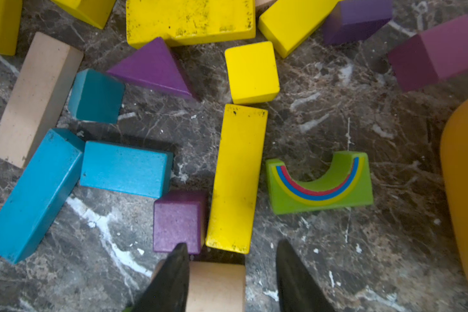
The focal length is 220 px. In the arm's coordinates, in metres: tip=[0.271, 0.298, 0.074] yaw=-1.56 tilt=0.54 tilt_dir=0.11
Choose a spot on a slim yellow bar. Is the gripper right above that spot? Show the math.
Slim yellow bar: at (236, 177)
Going straight down, the gripper lands at: (237, 218)
Error right in the image ≈ -0.001 m
Error up in the image ≈ 0.025 m
Image right, in the arm's axes = (cos(yaw), sin(yaw)) = (cos(-1.56), sin(-1.56)) = (0.011, -1.000)
Image up, in the arm's axes = (-sin(yaw), cos(yaw)) = (1.000, 0.011)
Move = error right · image right + error up · image up = -0.001 · (0.011, -1.000) + 0.025 · (1.000, 0.011) = (0.025, 0.001) m
Target = tip + move = (0.271, 0.298) + (0.025, 0.001) = (0.296, 0.299) m
Distance to move = √(0.025² + 0.001²) = 0.025 m
Lined up (within 0.02 m)? 0.025 ≥ 0.02, so no
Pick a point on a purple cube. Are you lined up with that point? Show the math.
Purple cube: at (178, 221)
Going straight down, the gripper lands at: (237, 218)
Error right in the image ≈ -0.035 m
Error up in the image ≈ 0.001 m
Image right, in the arm's axes = (cos(yaw), sin(yaw)) = (cos(-1.56), sin(-1.56)) = (0.011, -1.000)
Image up, in the arm's axes = (-sin(yaw), cos(yaw)) = (1.000, 0.011)
Move = error right · image right + error up · image up = -0.035 · (0.011, -1.000) + 0.001 · (1.000, 0.011) = (0.001, 0.035) m
Target = tip + move = (0.271, 0.298) + (0.001, 0.035) = (0.272, 0.333) m
Distance to move = √(0.001² + 0.035²) = 0.035 m
Lined up (within 0.02 m)? 0.035 ≥ 0.02, so no
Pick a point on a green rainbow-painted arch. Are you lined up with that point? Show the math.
Green rainbow-painted arch: at (320, 186)
Going straight down, the gripper lands at: (237, 218)
Error right in the image ≈ 0.052 m
Error up in the image ≈ 0.021 m
Image right, in the arm's axes = (cos(yaw), sin(yaw)) = (cos(-1.56), sin(-1.56)) = (0.011, -1.000)
Image up, in the arm's axes = (-sin(yaw), cos(yaw)) = (1.000, 0.011)
Move = error right · image right + error up · image up = 0.052 · (0.011, -1.000) + 0.021 · (1.000, 0.011) = (0.022, -0.052) m
Target = tip + move = (0.271, 0.298) + (0.022, -0.052) = (0.293, 0.246) m
Distance to move = √(0.022² + (-0.052)²) = 0.056 m
Lined up (within 0.02 m)? 0.056 ≥ 0.02, so no
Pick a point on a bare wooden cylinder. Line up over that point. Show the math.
Bare wooden cylinder: at (215, 292)
Going straight down, the gripper lands at: (237, 218)
Error right in the image ≈ -0.012 m
Error up in the image ≈ -0.038 m
Image right, in the arm's axes = (cos(yaw), sin(yaw)) = (cos(-1.56), sin(-1.56)) = (0.011, -1.000)
Image up, in the arm's axes = (-sin(yaw), cos(yaw)) = (1.000, 0.011)
Move = error right · image right + error up · image up = -0.012 · (0.011, -1.000) + (-0.038) · (1.000, 0.011) = (-0.038, 0.012) m
Target = tip + move = (0.271, 0.298) + (-0.038, 0.012) = (0.233, 0.310) m
Distance to move = √((-0.038)² + 0.012²) = 0.040 m
Lined up before the move (within 0.02 m)? 0.040 ≥ 0.02, so no
